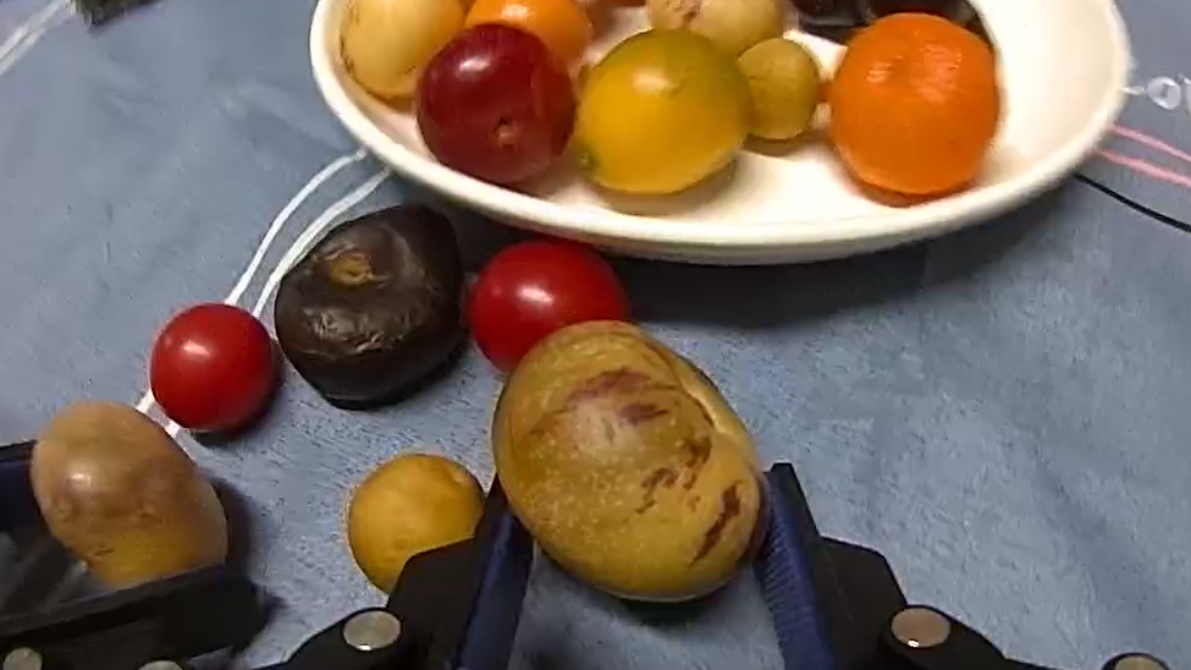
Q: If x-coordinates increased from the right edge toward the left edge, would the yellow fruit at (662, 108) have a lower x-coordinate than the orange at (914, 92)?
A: No
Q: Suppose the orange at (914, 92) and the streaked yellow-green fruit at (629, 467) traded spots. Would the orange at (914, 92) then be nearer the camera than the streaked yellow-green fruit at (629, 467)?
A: Yes
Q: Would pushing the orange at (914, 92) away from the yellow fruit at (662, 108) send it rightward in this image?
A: Yes
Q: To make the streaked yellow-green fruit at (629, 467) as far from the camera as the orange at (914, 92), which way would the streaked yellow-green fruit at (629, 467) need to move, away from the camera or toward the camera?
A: Away from the camera
